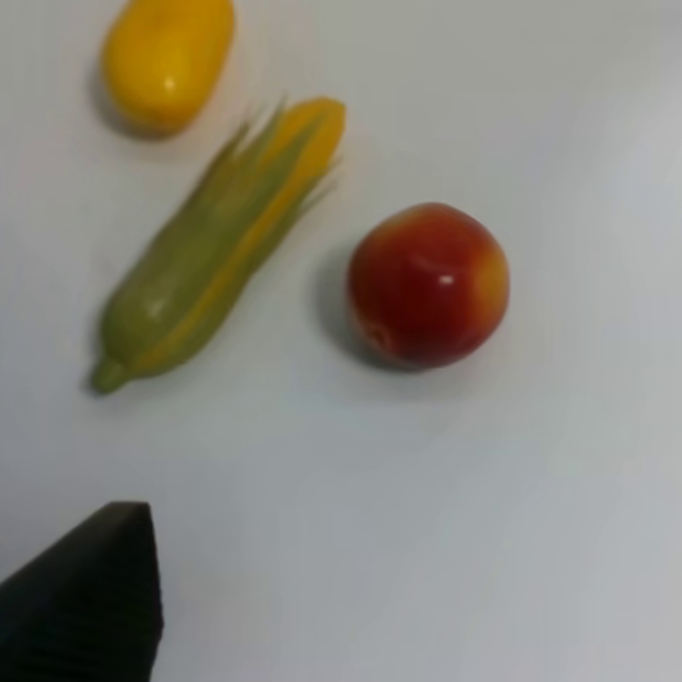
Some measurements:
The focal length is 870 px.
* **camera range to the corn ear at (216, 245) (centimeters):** 42.5
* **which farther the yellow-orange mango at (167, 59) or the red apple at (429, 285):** yellow-orange mango
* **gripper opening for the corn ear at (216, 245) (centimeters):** 4.7
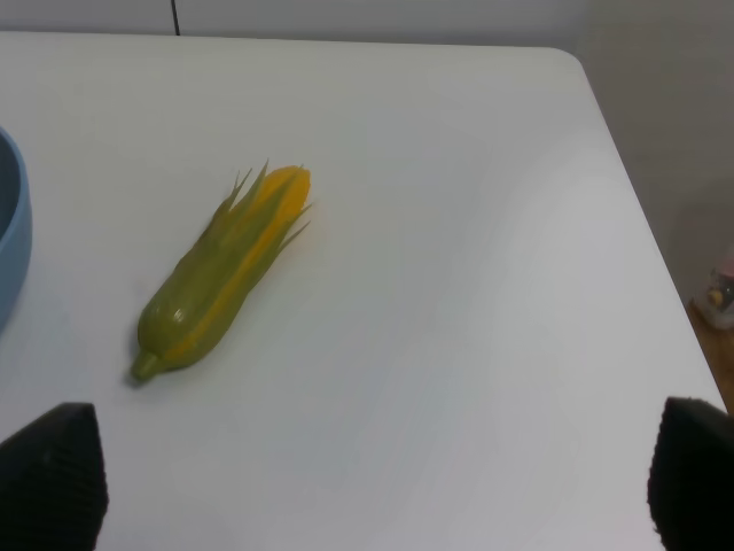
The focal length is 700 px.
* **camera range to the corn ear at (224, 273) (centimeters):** 45.0
